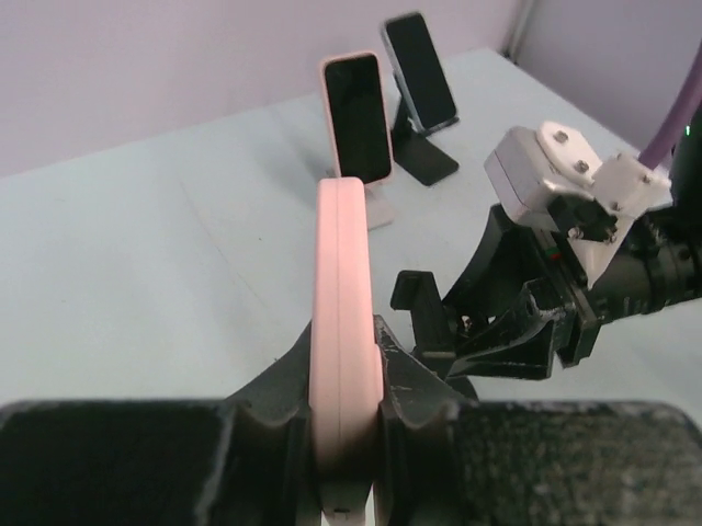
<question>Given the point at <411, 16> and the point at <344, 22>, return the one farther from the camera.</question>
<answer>point at <344, 22></answer>
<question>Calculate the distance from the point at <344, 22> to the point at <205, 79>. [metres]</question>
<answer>0.237</answer>
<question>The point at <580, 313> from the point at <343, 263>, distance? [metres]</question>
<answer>0.162</answer>
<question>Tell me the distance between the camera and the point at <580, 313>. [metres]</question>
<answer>0.210</answer>
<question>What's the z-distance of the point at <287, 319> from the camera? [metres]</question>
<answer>0.471</answer>
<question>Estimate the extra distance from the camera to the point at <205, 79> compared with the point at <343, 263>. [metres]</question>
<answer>0.520</answer>
